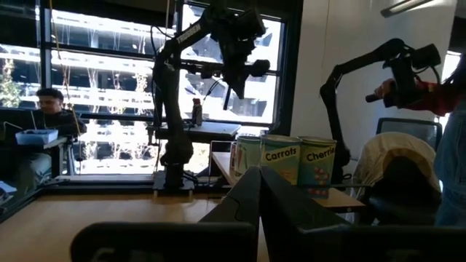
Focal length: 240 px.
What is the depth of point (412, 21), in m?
2.611
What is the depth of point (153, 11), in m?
2.663
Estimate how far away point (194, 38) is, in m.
0.700
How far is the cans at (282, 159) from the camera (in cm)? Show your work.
Actual span: about 6.1 cm
Edges: (260, 157), (298, 161)
Span in pixels = sqrt((298 - 260)^2 + (161 - 157)^2) = 38 px
Depth = focal length * actual span / span in pixels = 240 * 6.1 / 38 = 38.5 cm
